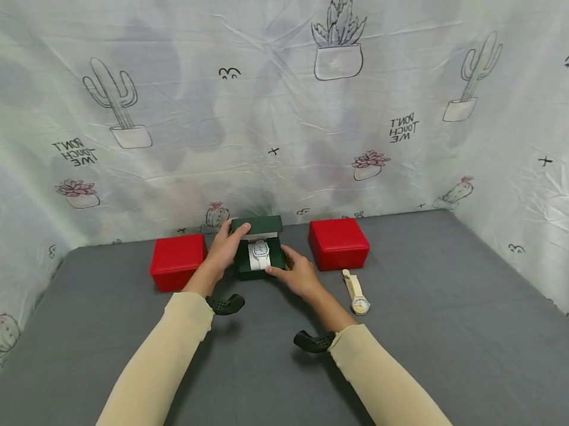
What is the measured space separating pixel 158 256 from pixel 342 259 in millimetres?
379

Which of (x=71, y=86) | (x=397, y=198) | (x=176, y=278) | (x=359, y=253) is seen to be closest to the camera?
(x=71, y=86)

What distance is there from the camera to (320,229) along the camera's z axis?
62.4 cm

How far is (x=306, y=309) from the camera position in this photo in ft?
1.77

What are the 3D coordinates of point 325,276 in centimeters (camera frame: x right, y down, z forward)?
(8.8, 15.4, 60.7)

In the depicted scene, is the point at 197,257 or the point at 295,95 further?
the point at 197,257

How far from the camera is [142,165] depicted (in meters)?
0.52

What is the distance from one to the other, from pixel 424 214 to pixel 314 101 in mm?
499

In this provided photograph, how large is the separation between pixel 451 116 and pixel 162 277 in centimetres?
66.4

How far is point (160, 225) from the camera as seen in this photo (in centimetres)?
65.5

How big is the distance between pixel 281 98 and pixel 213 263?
1.111 ft

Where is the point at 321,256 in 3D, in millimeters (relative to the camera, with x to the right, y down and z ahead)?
(77, 102, 588)

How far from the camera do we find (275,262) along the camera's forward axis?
1.961ft

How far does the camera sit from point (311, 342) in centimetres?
42.5

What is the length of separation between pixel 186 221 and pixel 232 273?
0.19 m

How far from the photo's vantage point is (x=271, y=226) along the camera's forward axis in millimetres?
566

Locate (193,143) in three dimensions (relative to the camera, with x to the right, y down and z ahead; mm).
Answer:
(-172, -147, 509)

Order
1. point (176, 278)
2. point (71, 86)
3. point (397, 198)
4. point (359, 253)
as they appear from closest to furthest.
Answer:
1. point (71, 86)
2. point (176, 278)
3. point (359, 253)
4. point (397, 198)

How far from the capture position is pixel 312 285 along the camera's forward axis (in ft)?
1.63

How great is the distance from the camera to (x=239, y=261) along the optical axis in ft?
1.91

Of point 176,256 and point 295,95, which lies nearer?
point 295,95

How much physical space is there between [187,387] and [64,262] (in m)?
0.44

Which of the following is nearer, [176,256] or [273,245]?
[176,256]
